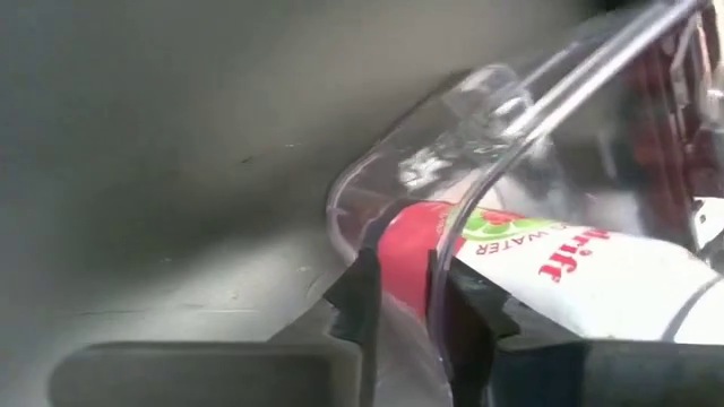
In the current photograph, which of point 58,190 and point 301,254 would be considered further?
point 301,254

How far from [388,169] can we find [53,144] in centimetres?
12.8

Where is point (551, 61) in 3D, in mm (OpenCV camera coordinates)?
(114, -89, 226)

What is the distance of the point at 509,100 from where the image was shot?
21.0 cm

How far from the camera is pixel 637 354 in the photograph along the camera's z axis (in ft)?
0.116

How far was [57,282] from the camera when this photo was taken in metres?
0.125

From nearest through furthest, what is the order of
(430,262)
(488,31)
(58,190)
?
1. (430,262)
2. (58,190)
3. (488,31)

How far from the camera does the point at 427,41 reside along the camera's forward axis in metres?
0.185

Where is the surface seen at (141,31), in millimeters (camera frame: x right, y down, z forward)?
(-79, -62, 130)

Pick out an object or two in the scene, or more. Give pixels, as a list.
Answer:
- clear wall [497, 102]

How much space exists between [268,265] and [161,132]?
0.066 meters

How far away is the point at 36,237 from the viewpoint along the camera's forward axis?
121 mm

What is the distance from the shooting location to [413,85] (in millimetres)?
184

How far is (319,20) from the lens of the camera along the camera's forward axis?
159 millimetres

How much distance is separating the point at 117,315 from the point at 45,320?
0.066 ft

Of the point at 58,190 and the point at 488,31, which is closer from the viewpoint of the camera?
the point at 58,190

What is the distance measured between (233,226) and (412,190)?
0.083 metres

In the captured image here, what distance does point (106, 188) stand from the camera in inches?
5.07
